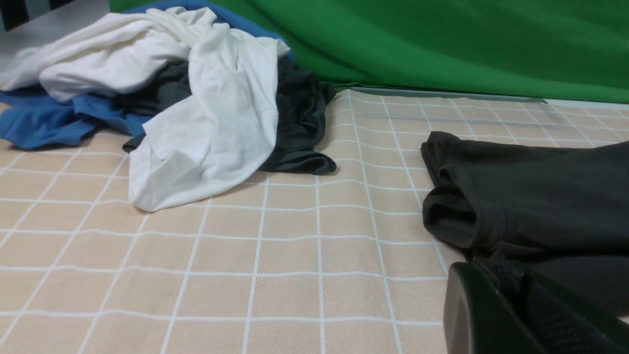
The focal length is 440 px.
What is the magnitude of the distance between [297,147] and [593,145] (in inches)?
13.71

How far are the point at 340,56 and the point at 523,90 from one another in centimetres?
26.4

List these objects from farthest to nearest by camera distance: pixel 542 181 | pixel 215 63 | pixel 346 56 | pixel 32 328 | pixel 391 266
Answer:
pixel 346 56, pixel 215 63, pixel 542 181, pixel 391 266, pixel 32 328

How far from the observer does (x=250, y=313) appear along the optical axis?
0.940 ft

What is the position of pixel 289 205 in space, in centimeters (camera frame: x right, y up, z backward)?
(-2.4, -2.0, -38.6)

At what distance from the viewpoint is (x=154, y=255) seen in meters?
0.324

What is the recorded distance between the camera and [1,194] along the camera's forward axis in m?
0.371

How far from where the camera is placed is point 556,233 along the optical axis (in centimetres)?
32.3

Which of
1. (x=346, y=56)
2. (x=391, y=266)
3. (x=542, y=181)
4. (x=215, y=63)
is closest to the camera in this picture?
(x=391, y=266)

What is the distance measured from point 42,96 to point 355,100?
372 millimetres

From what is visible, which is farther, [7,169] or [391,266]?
[7,169]

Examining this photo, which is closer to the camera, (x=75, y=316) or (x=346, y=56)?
(x=75, y=316)

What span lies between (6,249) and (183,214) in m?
0.124

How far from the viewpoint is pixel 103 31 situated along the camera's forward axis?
47.5 cm

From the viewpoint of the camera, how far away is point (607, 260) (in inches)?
12.74

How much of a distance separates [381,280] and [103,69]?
1.201 ft

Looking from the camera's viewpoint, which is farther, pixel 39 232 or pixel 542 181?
pixel 542 181

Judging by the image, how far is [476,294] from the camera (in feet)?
0.319

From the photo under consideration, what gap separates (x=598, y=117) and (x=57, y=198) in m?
0.638

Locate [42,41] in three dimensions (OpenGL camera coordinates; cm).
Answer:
(-43.3, 22.4, -70.6)

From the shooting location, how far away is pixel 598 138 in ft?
1.760

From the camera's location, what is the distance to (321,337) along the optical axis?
0.901ft

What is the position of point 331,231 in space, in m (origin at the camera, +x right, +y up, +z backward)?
(0.013, -0.040, -0.358)
